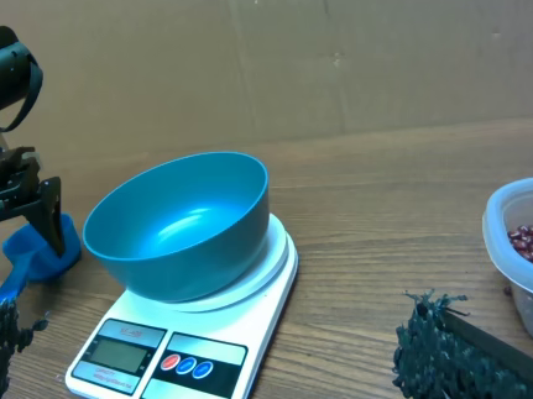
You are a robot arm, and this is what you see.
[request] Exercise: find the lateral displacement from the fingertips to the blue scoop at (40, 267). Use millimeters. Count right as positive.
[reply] -206
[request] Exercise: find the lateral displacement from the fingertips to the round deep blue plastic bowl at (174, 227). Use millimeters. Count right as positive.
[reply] -43
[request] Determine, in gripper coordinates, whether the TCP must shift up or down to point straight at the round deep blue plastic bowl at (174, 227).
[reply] down
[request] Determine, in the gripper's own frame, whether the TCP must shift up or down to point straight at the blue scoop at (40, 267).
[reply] down
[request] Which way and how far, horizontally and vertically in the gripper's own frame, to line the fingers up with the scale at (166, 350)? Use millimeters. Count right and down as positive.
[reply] (-38, 183)
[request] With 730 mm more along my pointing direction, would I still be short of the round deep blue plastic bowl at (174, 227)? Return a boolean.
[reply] false
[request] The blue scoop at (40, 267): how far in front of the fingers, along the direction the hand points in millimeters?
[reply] 307
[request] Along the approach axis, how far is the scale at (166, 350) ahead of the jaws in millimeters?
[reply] 155
